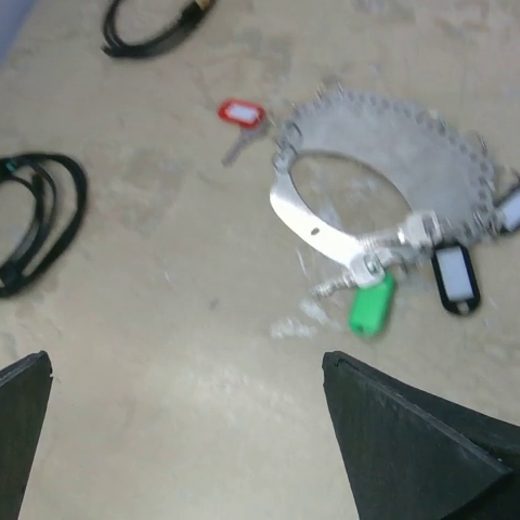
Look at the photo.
Putting the green-tagged key @ [371, 308] into the spot the red-tagged key @ [243, 113] currently occupies means moving it which way in the image, right or left?
left
If a scanner moves across this frame left to right, which of the black tag @ [453, 270] or the red-tagged key @ [243, 113] gets scanned earlier?
the red-tagged key
If the arm picks up the black tag @ [453, 270] and sets it down on the green-tagged key @ [371, 308], is its sideways motion in the image leftward?
yes
